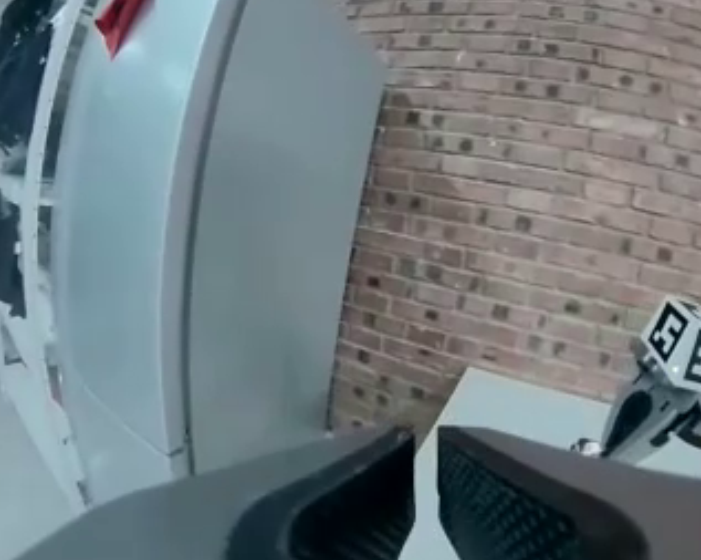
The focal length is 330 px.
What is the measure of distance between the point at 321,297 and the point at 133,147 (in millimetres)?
524

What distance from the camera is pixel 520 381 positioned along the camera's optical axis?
0.79 m

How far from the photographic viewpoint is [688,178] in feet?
1.71

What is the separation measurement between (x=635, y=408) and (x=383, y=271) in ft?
2.37

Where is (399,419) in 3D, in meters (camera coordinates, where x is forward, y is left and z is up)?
(0.983, -0.138, -0.430)

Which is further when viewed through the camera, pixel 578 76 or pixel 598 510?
pixel 578 76

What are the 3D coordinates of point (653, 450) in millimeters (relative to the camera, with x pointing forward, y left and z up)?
(238, -302, -187)

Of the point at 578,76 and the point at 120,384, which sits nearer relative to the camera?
the point at 120,384

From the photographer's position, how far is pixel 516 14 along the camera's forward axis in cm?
67.0

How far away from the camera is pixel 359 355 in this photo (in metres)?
1.02

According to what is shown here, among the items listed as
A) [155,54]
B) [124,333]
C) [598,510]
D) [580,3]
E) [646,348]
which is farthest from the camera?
[580,3]

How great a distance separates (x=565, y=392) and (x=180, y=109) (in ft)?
3.25

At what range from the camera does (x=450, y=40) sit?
0.77 m

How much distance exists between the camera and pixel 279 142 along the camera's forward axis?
0.56 metres

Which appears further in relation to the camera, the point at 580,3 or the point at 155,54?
the point at 580,3

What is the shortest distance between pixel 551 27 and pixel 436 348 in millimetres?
941

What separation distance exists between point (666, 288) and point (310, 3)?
99.9cm

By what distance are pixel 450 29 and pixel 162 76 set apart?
773 millimetres

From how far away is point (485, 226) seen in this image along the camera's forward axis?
0.79 meters

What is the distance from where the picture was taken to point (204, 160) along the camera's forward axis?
0.45 m

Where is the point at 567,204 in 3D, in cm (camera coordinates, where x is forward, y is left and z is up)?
(68.5, -52.0, 18.2)

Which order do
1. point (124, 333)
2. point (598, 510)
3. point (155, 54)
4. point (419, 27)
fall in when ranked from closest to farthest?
point (598, 510) < point (155, 54) < point (124, 333) < point (419, 27)

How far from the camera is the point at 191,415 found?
53.9 cm
